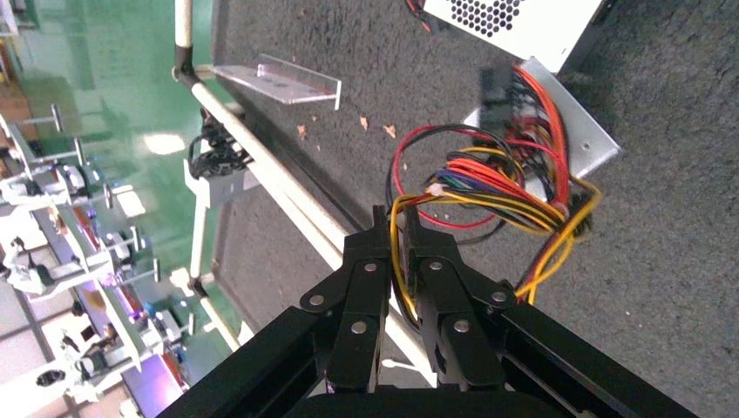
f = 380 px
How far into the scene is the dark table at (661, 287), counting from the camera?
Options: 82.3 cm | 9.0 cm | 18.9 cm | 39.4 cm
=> 39.4 cm
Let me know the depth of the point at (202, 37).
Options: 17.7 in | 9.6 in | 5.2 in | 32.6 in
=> 32.6 in
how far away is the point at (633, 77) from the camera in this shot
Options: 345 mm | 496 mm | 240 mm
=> 345 mm
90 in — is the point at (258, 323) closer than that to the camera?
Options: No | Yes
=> Yes
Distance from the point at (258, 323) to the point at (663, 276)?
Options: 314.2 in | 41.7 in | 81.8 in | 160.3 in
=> 41.7 in
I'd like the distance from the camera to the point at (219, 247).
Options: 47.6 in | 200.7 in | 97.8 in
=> 47.6 in
